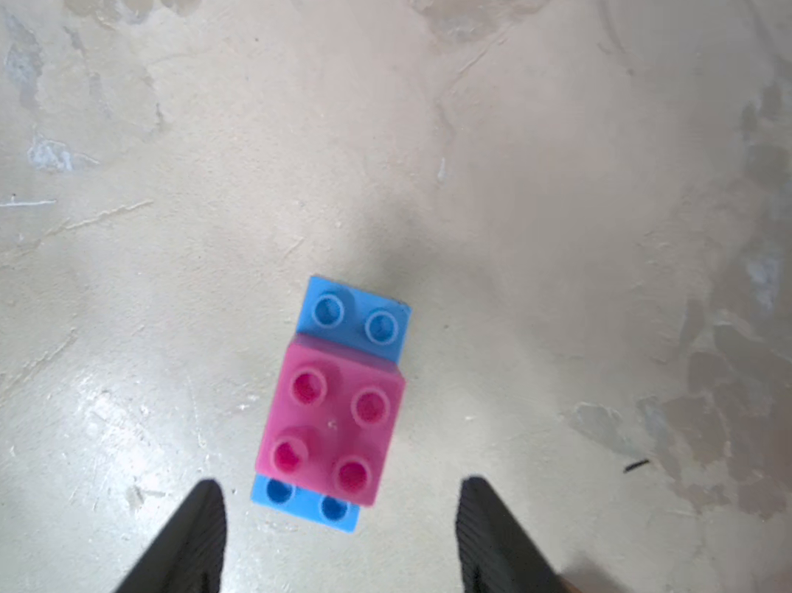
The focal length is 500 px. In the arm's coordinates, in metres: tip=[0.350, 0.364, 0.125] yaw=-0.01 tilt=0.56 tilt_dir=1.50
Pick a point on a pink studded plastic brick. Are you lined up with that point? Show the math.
Pink studded plastic brick: pixel (327, 440)
Going straight down, the gripper lands at: (339, 458)
Error right in the picture ≈ -0.003 m
Error up in the picture ≈ 0.004 m
Picture right, in the arm's axes = (cos(yaw), sin(yaw)) = (cos(-0.01), sin(-0.01)) = (1.000, -0.010)
Picture up, in the arm's axes = (-sin(yaw), cos(yaw)) = (0.010, 1.000)
Move = error right * picture right + error up * picture up = -0.003 * (1.000, -0.010) + 0.004 * (0.010, 1.000) = (-0.003, 0.004) m
New position = tip + move = (0.350, 0.364) + (-0.003, 0.004) = (0.347, 0.368) m
Length of the move = sqrt((-0.003)^2 + 0.004^2) = 0.005 m
Lined up (within 0.02 m)? 0.005 < 0.02, so yes
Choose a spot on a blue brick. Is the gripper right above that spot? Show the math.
Blue brick: pixel (351, 317)
Going straight down, the gripper lands at: (339, 458)
Error right in the picture ≈ 0.004 m
Error up in the picture ≈ 0.032 m
Picture right, in the arm's axes = (cos(yaw), sin(yaw)) = (cos(-0.01), sin(-0.01)) = (1.000, -0.010)
Picture up, in the arm's axes = (-sin(yaw), cos(yaw)) = (0.010, 1.000)
Move = error right * picture right + error up * picture up = 0.004 * (1.000, -0.010) + 0.032 * (0.010, 1.000) = (0.004, 0.032) m
New position = tip + move = (0.350, 0.364) + (0.004, 0.032) = (0.354, 0.396) m
Length of the move = sqrt(0.004^2 + 0.032^2) = 0.032 m
Lined up (within 0.02 m)? 0.032 >= 0.02, so no
